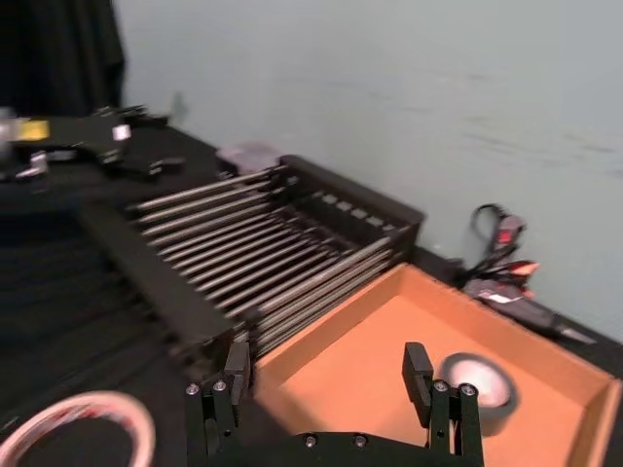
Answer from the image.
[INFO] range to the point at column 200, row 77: 76 cm
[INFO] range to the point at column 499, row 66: 39 cm
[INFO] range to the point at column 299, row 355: 31 cm
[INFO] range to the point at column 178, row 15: 75 cm
